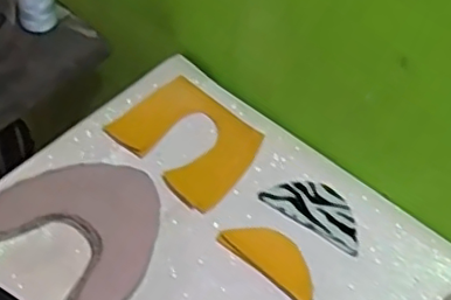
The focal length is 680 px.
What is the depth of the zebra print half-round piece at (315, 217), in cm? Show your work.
Edge pixels: (258, 193), (358, 253)
Real size ≈ 12.4 cm
Apparent size = sqrt((358 - 258)^2 + (253 - 193)^2) = 117 px
Distance from the camera = focal length * real size / apparent size = 680 * 12.4 / 117 = 72.1 cm
